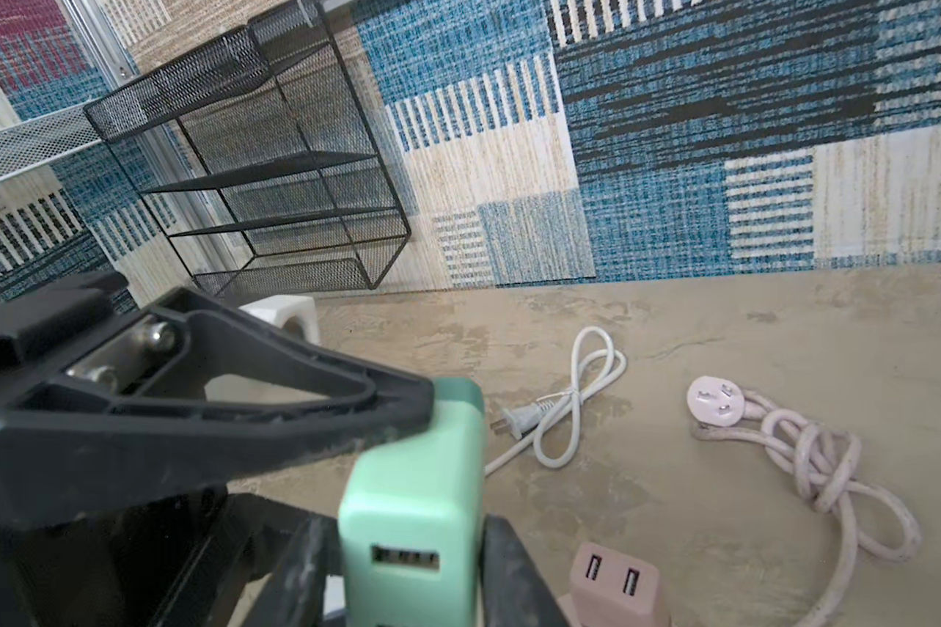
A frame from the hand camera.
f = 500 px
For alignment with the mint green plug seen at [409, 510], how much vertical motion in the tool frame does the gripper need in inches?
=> Move 0.6 in up.
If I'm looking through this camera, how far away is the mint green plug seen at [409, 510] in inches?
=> Somewhere near 3.4 in.
